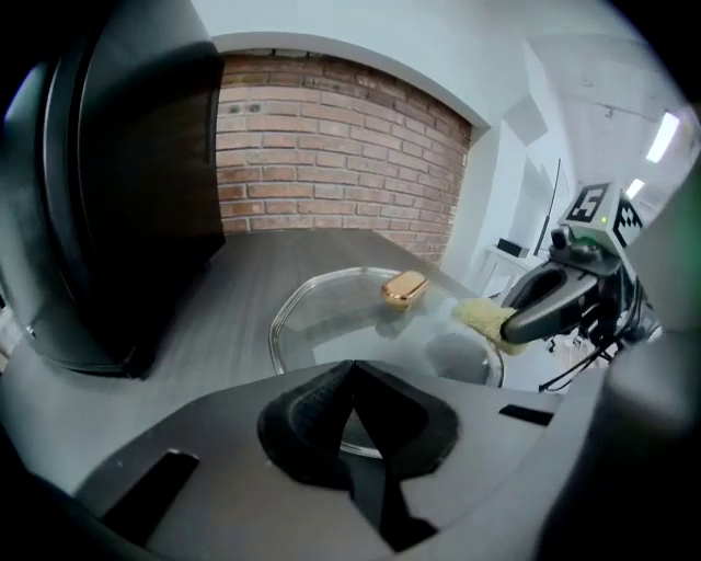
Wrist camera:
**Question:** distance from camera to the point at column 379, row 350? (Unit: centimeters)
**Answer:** From the viewpoint of this photo, the point at column 379, row 350 is 18.2cm away.

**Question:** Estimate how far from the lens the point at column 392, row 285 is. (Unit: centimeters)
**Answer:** The point at column 392, row 285 is at a depth of 17.4cm.

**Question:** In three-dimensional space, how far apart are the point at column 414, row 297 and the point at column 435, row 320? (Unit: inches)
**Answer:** Measured in 3D, the distance from the point at column 414, row 297 to the point at column 435, row 320 is 3.9in.

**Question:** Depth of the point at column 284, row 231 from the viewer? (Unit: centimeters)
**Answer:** Along the camera's viewing axis, the point at column 284, row 231 is 58.8cm out.

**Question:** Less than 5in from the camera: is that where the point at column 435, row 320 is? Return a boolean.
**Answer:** False

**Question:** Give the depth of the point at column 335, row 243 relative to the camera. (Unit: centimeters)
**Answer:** The distance between the lens and the point at column 335, row 243 is 50.3cm.

